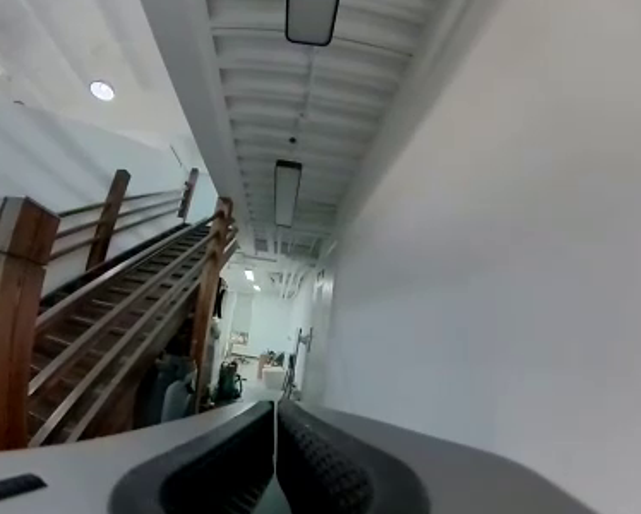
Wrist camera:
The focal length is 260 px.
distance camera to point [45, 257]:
49.3 cm
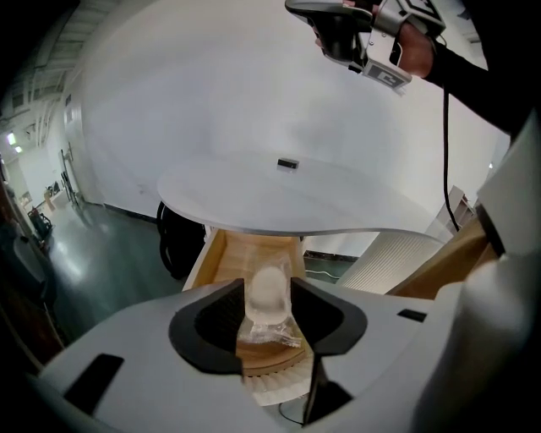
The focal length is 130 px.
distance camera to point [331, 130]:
52.9 cm
